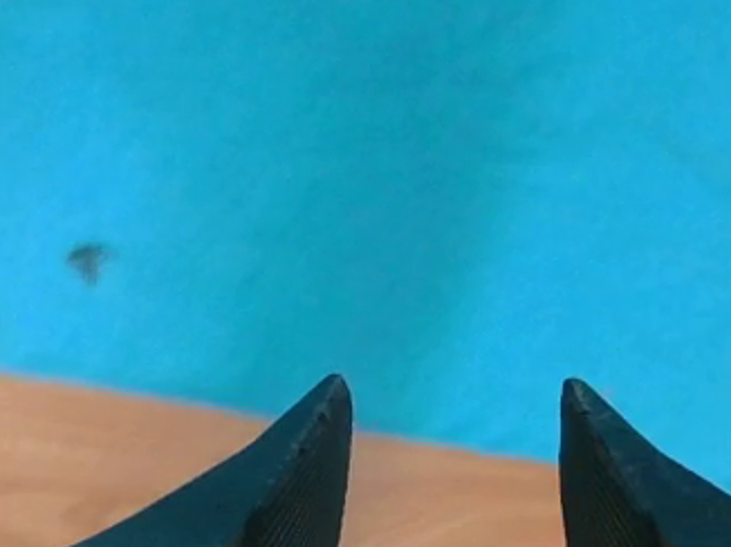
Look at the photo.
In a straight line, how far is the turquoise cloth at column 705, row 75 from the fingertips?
19.6 cm.
